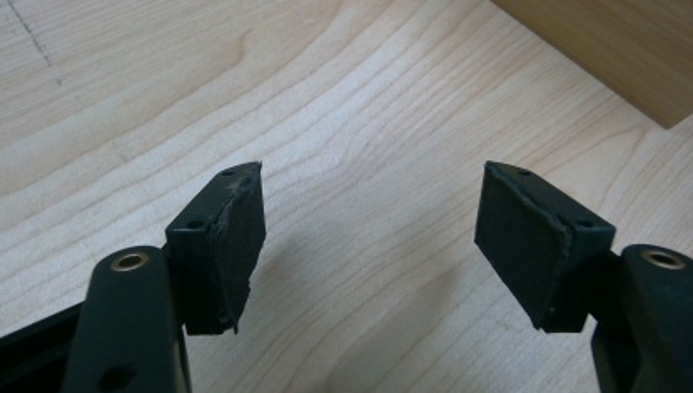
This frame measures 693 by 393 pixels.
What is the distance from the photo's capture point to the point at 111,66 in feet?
0.465

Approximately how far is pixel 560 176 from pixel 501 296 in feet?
0.170

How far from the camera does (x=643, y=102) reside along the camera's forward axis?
0.141 m

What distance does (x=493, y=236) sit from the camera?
91 millimetres

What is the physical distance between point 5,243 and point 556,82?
8.05 inches

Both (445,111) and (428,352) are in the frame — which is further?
(445,111)

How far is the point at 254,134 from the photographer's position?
0.131 metres

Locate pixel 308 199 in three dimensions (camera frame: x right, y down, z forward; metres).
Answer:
(-0.013, 0.001, 0.121)

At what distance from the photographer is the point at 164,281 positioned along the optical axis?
6.1cm

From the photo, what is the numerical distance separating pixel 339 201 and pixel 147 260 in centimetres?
6.6

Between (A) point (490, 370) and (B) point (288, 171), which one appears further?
(B) point (288, 171)

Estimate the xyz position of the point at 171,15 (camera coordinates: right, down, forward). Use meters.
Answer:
(-0.075, -0.078, 0.155)

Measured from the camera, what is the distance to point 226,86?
140 mm

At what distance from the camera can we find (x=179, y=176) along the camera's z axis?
12.3cm

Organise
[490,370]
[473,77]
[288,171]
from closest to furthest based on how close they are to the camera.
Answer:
[490,370], [288,171], [473,77]

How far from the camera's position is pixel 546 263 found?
0.071 meters

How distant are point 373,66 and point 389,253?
79 millimetres

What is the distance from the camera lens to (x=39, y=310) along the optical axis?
0.336 feet

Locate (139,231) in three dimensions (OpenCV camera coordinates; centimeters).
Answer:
(-6.5, 1.1, 11.4)

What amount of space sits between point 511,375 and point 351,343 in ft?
0.152

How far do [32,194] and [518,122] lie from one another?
0.172 meters

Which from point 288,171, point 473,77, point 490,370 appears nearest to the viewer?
point 490,370
